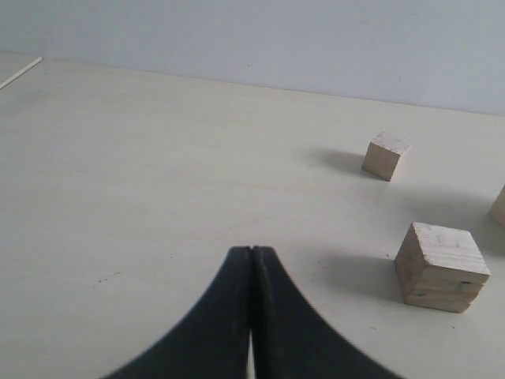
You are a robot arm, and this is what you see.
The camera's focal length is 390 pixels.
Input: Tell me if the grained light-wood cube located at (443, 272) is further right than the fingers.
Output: yep
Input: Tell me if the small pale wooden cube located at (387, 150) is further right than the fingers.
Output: yep
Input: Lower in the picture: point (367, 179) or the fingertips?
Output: the fingertips
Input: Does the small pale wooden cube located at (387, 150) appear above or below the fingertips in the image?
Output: above
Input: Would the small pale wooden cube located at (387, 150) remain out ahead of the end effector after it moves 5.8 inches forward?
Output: yep
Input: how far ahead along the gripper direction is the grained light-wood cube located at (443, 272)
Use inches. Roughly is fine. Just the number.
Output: 6
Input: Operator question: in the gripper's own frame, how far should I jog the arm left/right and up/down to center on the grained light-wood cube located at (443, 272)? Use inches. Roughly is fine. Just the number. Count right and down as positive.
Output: [6, 4]
